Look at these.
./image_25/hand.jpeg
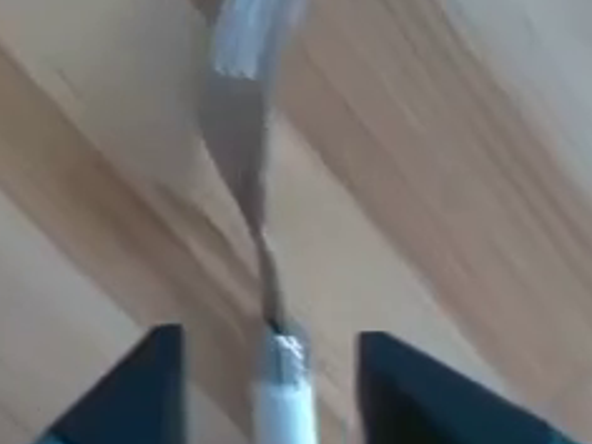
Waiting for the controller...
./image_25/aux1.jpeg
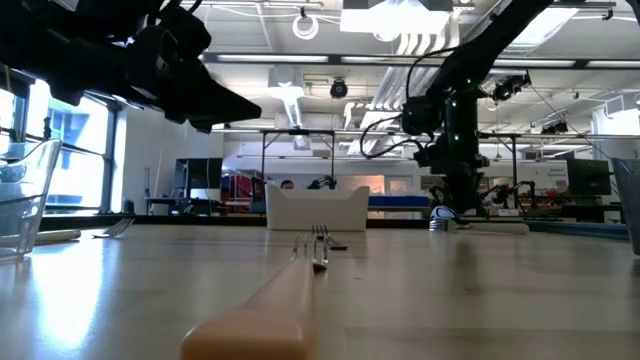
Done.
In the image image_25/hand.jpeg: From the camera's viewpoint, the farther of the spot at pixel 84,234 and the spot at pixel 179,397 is the spot at pixel 84,234.
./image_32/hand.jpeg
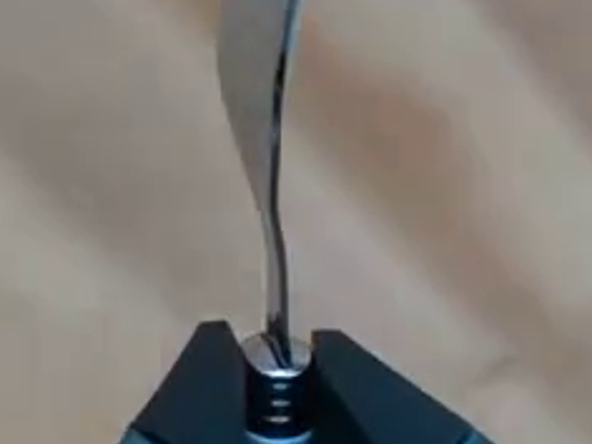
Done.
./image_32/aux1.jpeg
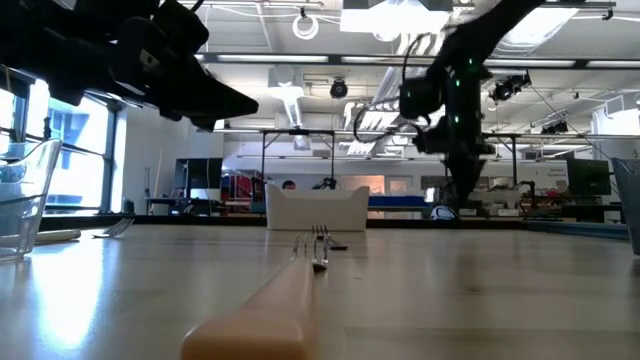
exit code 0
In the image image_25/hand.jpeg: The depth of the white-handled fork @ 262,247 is 148 mm.
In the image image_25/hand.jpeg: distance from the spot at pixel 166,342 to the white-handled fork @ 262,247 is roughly 53 mm
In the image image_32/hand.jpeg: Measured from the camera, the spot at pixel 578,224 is 180 mm away.
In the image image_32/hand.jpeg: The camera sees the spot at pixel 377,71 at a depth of 160 mm.
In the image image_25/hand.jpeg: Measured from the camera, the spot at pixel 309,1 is 138 mm away.
